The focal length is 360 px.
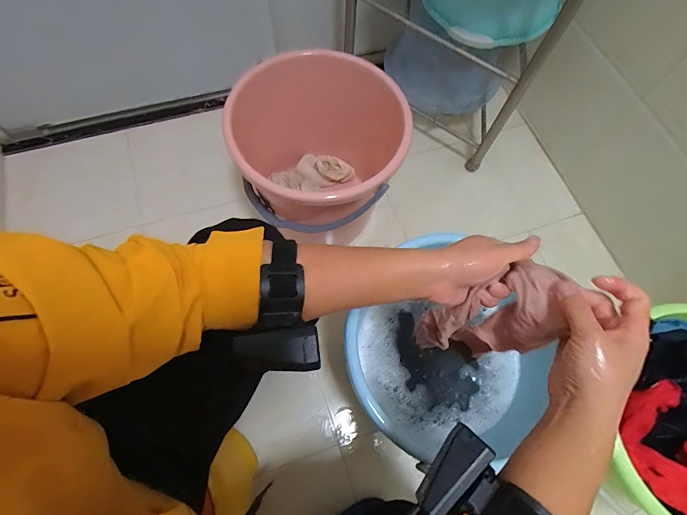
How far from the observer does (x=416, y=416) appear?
1.910ft

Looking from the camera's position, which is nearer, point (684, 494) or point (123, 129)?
point (684, 494)

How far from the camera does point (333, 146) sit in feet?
3.09

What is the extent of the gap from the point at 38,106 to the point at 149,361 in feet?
3.34

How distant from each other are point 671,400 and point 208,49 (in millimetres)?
1140

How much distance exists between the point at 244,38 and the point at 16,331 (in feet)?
3.39

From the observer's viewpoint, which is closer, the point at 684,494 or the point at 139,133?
the point at 684,494

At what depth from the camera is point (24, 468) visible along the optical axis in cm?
18.1

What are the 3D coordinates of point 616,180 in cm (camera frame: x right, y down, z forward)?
(61.0, -17.0, 80.8)

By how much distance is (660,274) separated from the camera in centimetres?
77.8

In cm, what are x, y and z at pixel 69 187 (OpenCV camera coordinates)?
(-83.2, -21.3, 110.1)

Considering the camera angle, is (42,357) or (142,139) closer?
(42,357)

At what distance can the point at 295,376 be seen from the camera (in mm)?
767

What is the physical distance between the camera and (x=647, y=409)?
0.48 m

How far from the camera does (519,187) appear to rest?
0.98 metres

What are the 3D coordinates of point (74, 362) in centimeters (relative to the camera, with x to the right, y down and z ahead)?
(-14.6, 5.7, 19.7)

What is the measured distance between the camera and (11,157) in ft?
3.30

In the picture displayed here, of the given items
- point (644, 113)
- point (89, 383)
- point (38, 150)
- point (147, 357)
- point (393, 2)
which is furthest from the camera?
point (38, 150)

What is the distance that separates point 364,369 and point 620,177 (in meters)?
0.71

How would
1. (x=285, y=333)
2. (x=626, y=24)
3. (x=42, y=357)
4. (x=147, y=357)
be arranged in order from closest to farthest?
(x=42, y=357) < (x=147, y=357) < (x=285, y=333) < (x=626, y=24)

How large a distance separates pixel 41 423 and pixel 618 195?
3.355 ft

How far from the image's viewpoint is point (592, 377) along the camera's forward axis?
10.45 inches

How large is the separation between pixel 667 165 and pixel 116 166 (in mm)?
1396
